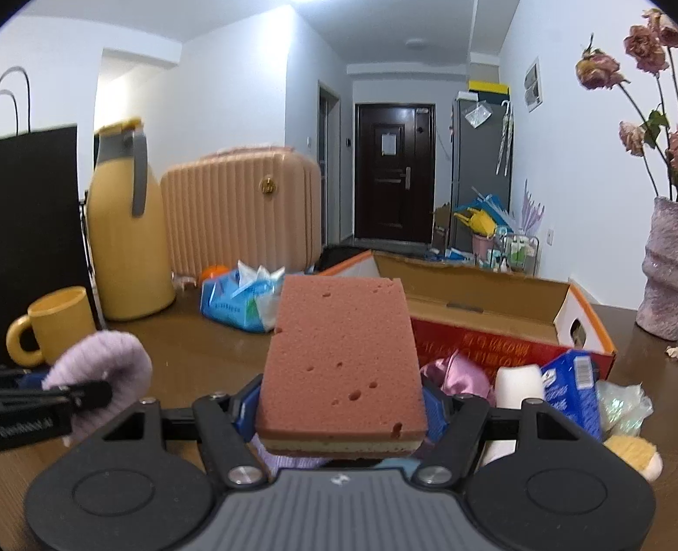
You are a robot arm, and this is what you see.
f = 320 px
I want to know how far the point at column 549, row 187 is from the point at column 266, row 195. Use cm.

Estimated: 179.8cm.

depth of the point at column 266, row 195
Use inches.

The depth is 19.9in.

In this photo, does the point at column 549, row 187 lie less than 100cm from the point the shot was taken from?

No.

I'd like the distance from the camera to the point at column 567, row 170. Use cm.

Looks like 130.5cm.

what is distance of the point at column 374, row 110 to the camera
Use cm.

About 440.6cm.

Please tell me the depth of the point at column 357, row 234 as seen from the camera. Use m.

Approximately 5.026m.

